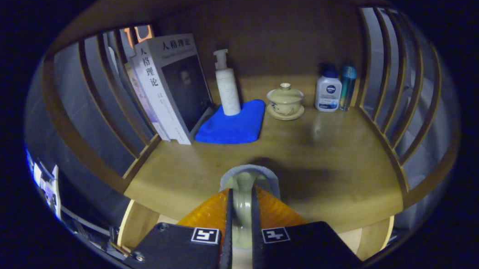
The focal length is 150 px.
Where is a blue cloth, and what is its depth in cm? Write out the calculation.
Position in the image: (224, 129)
Edge pixels: (200, 127), (262, 120)
Apparent size = √((262 - 200)² + (127 - 120)²) = 62 px
Real size ≈ 13.5 cm
Distance from the camera = focal length × real size / apparent size = 150 × 13.5 / 62 = 32.7 cm
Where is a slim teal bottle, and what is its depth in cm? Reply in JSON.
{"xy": [348, 71], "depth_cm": 24.7}
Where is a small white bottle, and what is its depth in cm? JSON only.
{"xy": [328, 92], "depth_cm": 29.3}
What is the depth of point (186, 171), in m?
0.25
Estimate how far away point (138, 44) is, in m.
0.15
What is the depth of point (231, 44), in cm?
28.6
